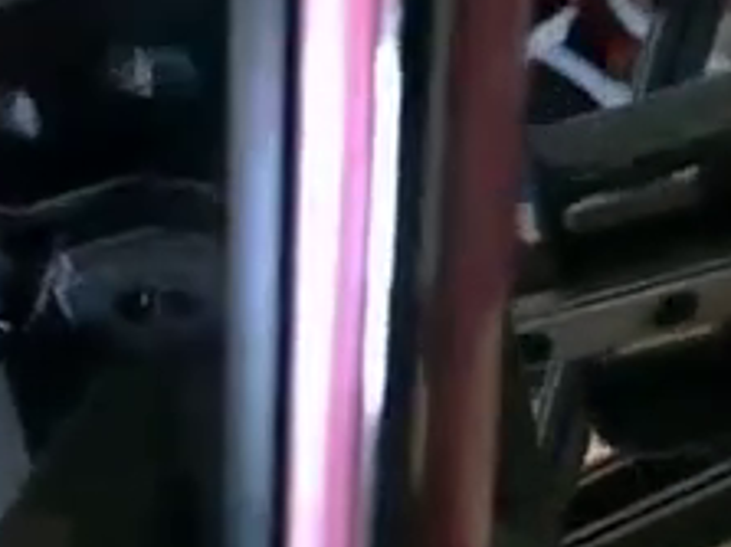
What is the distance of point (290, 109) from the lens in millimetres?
50

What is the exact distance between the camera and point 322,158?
0.05 m

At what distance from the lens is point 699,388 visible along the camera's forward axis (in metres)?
0.19

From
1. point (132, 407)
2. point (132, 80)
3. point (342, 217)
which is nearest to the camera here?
point (342, 217)

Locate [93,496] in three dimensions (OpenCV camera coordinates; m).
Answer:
(-0.019, 0.016, 0.072)

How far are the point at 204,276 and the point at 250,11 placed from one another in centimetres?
12.1

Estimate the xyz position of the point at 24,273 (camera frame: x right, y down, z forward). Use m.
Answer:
(-0.055, 0.000, 0.165)

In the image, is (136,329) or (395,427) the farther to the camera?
(136,329)

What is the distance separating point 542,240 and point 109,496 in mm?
109

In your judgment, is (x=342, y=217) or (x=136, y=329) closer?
(x=342, y=217)

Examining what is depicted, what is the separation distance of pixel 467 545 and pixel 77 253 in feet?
0.40

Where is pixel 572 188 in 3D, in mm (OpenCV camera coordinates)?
(28, -12, 163)

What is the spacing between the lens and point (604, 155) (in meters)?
0.16

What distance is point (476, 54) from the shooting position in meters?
0.05

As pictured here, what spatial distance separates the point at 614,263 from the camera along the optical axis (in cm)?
17.3

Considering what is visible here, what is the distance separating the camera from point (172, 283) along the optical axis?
16.8 cm

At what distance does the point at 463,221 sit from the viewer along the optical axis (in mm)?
51

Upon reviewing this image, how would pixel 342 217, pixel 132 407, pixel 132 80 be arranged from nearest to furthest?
pixel 342 217 < pixel 132 407 < pixel 132 80

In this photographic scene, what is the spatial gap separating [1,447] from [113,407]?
0.234 feet

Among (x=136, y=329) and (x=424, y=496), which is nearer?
(x=424, y=496)

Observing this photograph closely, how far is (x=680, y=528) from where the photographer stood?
19.25 inches

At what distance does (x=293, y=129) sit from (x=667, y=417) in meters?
0.15

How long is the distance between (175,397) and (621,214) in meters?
0.09
